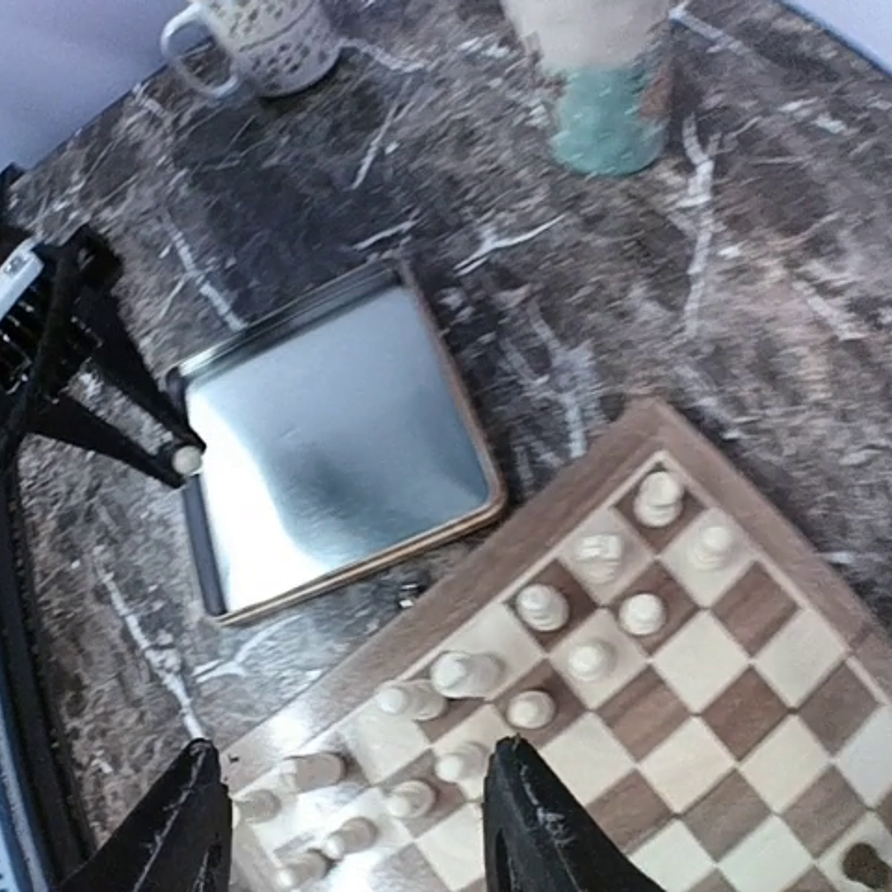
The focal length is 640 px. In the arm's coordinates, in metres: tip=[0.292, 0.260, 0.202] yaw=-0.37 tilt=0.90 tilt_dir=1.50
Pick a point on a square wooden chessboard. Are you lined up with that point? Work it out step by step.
Square wooden chessboard: pixel (757, 738)
Where the gripper would land, going straight down: (504, 724)
Offset right in the picture: about 0.102 m
Offset up in the picture: about -0.017 m
Picture right, in the arm's axes = (cos(yaw), sin(yaw)) = (cos(-0.37), sin(-0.37)) = (0.932, -0.362)
Picture up, in the arm's axes = (-sin(yaw), cos(yaw)) = (0.362, 0.932)
Move = offset right * picture right + offset up * picture up = 0.102 * (0.932, -0.362) + (-0.017) * (0.362, 0.932) = (0.089, -0.053) m
Goal = tip + move = (0.292, 0.260) + (0.089, -0.053) = (0.381, 0.207) m
Length of the move = sqrt(0.089^2 + (-0.053)^2) = 0.104 m
Lined up (within 0.02 m)? 0.104 >= 0.02, so no
